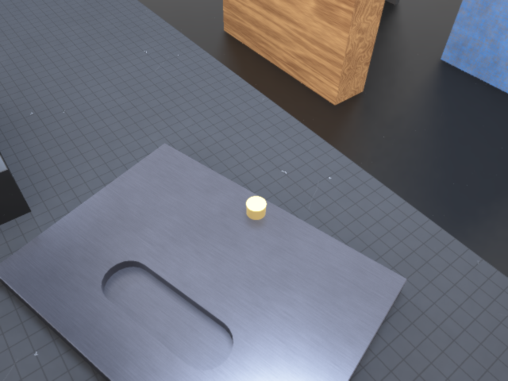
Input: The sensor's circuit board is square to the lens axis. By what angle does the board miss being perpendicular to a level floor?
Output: 47 degrees
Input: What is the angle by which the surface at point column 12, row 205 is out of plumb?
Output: 0 degrees
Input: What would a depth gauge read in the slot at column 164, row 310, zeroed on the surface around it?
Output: 0.007 meters
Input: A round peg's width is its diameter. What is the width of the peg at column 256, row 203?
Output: 0.014 meters
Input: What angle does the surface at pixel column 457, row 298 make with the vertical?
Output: 90 degrees
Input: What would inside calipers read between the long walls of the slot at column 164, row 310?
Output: 0.030 meters
